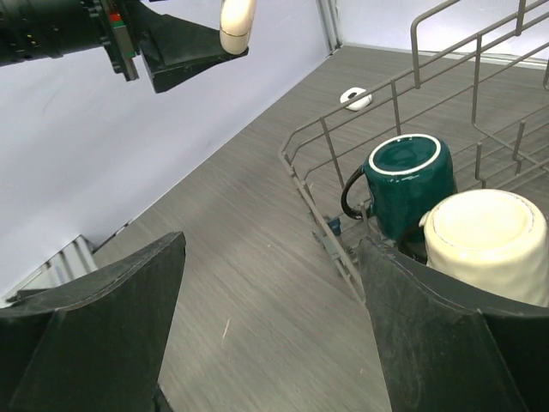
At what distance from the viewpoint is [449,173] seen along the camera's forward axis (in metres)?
0.317

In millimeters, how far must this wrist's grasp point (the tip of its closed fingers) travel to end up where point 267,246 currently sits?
329

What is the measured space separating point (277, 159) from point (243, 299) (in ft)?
0.858

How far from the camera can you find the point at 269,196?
540 mm

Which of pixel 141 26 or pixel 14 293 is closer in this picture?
pixel 141 26

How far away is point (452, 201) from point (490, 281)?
7.2 cm

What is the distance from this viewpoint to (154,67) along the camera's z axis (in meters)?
0.248

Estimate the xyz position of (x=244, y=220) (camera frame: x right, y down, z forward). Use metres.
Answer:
(-0.050, 0.023, 0.525)

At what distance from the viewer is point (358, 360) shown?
1.116 ft

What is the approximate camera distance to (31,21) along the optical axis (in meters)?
0.208

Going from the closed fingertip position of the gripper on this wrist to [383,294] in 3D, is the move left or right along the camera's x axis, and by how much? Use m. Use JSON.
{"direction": "right", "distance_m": 0.040}

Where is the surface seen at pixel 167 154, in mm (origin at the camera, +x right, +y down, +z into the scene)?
(-221, -105, 684)

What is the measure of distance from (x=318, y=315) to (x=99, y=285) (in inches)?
12.91

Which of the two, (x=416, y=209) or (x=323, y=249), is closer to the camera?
(x=416, y=209)

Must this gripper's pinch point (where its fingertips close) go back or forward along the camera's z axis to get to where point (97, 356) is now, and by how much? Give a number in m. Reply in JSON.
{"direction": "back", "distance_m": 0.069}

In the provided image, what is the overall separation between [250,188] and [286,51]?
1.263ft

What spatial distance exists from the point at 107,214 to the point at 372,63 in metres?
0.615

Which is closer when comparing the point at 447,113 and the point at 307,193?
the point at 307,193

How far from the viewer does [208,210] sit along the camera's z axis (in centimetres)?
56.8

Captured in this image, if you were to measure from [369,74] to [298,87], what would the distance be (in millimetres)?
149

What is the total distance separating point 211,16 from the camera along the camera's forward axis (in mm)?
629

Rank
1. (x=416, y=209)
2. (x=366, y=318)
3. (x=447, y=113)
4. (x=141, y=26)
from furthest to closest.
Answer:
1. (x=447, y=113)
2. (x=366, y=318)
3. (x=416, y=209)
4. (x=141, y=26)

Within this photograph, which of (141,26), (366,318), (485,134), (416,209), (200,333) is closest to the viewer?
(141,26)

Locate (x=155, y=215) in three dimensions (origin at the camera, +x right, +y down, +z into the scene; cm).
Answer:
(-21.9, 1.7, 61.1)

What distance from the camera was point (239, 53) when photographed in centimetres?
25.3

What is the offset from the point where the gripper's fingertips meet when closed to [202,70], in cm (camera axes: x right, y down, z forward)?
(-5.5, -12.4, 11.4)

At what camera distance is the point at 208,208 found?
573 millimetres
